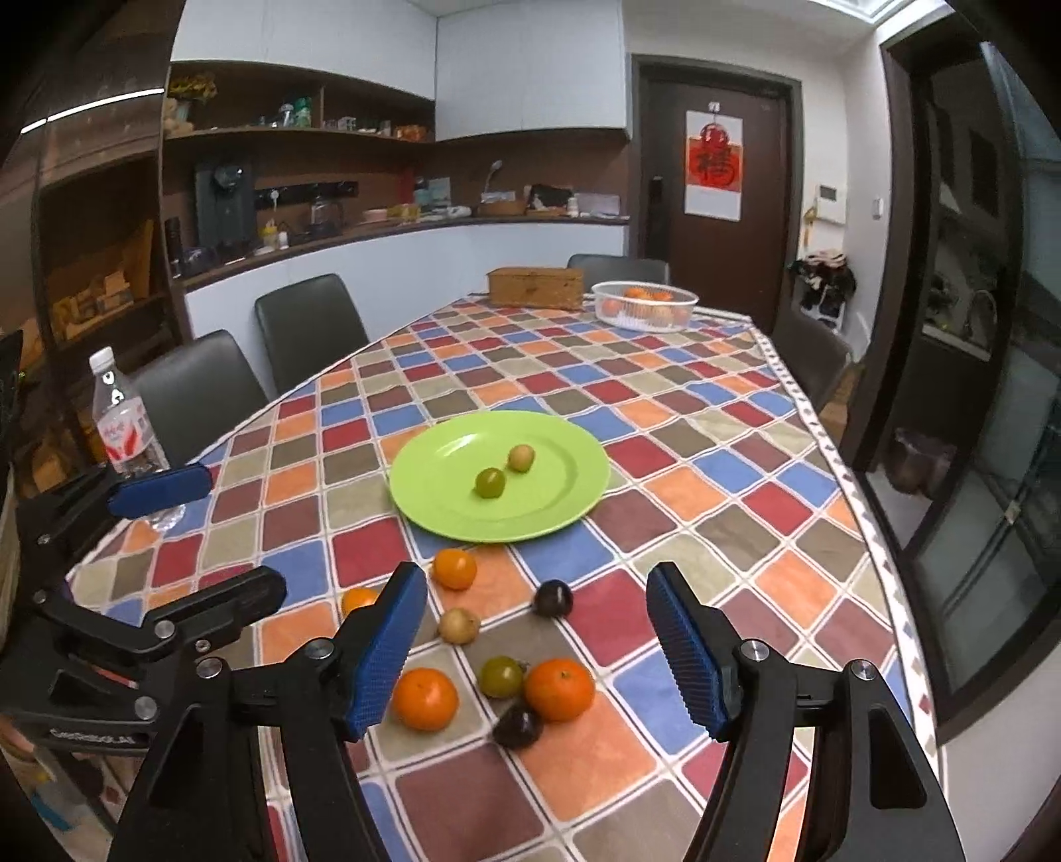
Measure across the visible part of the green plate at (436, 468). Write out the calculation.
True span ~ 21.6 cm
Edge pixels: (389, 483), (609, 469)
Span in pixels = sqrt((609 - 389)**2 + (483 - 469)**2) = 220 px
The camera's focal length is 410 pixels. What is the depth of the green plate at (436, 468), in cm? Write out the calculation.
Depth = focal length * true span / span in pixels = 410 * 21.6 / 220 = 40.3 cm
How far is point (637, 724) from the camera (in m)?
0.208
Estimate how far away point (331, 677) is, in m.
0.069
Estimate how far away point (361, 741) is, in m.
0.191
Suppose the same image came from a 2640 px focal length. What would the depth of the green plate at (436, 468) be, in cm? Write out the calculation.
Depth = focal length * true span / span in pixels = 2640 * 21.6 / 220 = 259.2 cm
